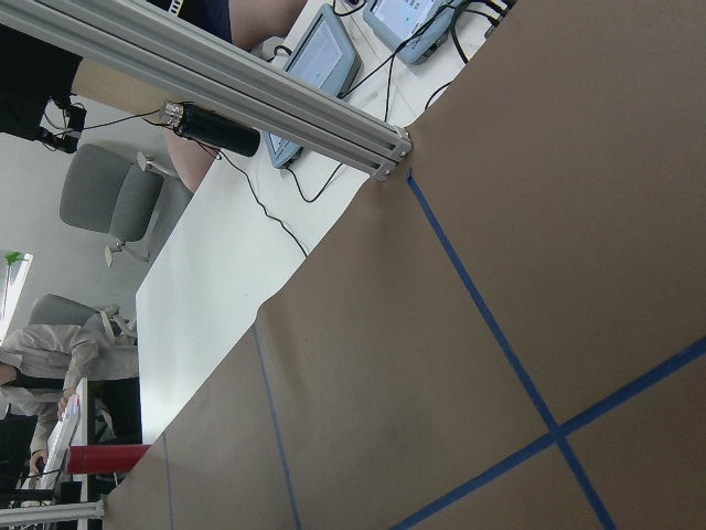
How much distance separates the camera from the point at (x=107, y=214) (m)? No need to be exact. 2.71 m from the camera.
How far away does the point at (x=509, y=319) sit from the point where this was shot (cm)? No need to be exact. About 50 cm from the camera.
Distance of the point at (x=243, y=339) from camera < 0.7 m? no
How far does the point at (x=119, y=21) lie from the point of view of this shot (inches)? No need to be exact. Approximately 17 in.
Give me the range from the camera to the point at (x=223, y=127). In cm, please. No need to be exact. Depth: 119 cm.
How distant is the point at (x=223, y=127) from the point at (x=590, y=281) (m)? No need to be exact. I'd say 0.97 m.
